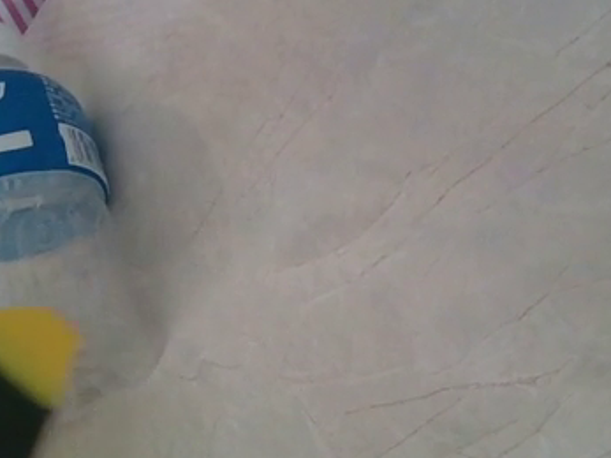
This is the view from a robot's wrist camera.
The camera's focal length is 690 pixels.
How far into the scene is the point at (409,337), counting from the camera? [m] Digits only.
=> 0.17
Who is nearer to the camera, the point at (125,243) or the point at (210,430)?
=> point at (210,430)
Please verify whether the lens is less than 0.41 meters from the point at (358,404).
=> yes
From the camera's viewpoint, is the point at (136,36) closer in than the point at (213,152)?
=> no
